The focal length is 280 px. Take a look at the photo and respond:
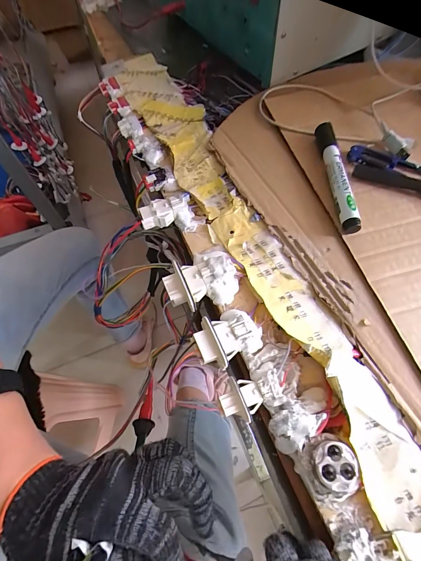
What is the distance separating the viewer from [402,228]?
26.9 cm

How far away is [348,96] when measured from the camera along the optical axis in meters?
0.38

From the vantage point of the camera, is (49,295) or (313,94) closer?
(313,94)

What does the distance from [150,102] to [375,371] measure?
38.8 cm

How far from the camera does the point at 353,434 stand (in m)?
0.19

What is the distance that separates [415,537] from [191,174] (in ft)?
1.09

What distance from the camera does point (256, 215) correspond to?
0.903 feet

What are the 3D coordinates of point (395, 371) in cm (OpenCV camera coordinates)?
(13.8, 6.8, 21.2)

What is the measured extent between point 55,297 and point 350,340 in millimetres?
554

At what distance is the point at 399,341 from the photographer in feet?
0.73

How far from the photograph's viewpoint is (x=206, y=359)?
20.8 cm

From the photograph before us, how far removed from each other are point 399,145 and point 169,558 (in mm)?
416

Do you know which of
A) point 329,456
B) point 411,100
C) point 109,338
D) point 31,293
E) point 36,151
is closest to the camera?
point 329,456

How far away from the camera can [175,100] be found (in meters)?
0.36

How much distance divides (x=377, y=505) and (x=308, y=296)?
0.14 meters

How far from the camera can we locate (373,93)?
37.2 centimetres

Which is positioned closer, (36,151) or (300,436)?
(300,436)

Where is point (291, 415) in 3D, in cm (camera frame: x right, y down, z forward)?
(5.5, 9.1, 19.2)

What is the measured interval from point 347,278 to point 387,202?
0.335ft

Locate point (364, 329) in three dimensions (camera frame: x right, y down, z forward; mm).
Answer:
(123, 39, 226)

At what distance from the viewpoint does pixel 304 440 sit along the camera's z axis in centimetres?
18.7

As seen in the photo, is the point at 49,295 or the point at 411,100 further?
the point at 49,295

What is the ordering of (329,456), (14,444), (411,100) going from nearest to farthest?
(329,456) → (14,444) → (411,100)
